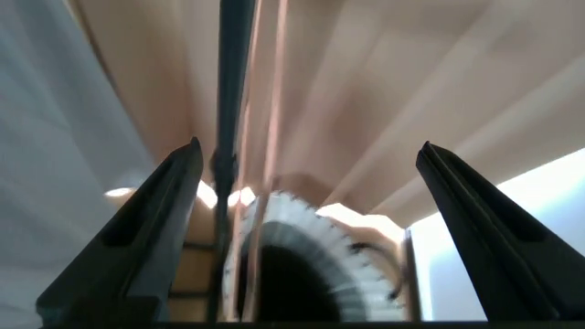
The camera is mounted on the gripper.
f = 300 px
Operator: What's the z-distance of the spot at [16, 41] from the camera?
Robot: 12.4 inches
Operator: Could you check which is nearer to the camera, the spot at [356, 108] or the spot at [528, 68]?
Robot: the spot at [528, 68]
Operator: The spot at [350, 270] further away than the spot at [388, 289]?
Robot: yes
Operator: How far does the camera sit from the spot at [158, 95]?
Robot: 24.9 inches
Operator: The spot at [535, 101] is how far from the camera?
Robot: 22.3 inches
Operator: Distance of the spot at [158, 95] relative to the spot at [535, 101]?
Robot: 29.7 inches
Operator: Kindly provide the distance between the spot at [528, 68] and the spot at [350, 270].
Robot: 22.6 inches
